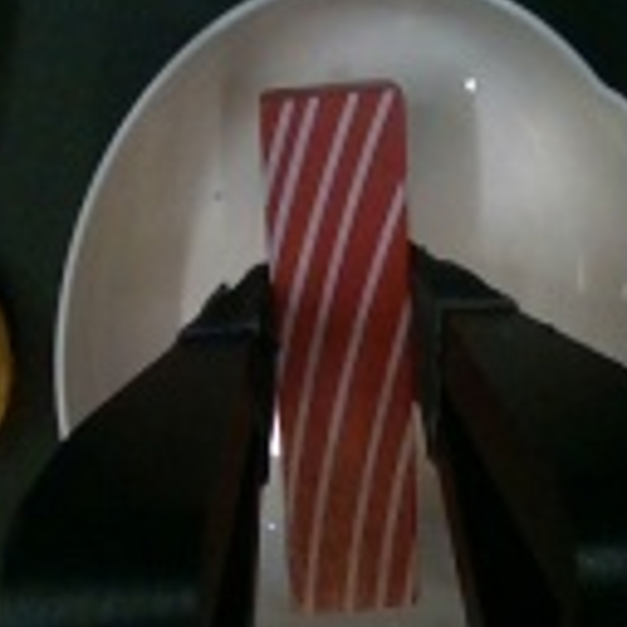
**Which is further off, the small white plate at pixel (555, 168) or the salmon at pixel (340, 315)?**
The small white plate is further.

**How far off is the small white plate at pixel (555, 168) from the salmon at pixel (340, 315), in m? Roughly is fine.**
That's roughly 0.07 m.

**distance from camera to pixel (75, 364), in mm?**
Maybe 167 mm.

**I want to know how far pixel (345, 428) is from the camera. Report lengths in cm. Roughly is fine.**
The depth is 14 cm.

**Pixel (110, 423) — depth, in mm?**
The camera is 91 mm from pixel (110, 423).

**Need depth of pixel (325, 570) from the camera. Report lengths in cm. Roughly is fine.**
14 cm from the camera.

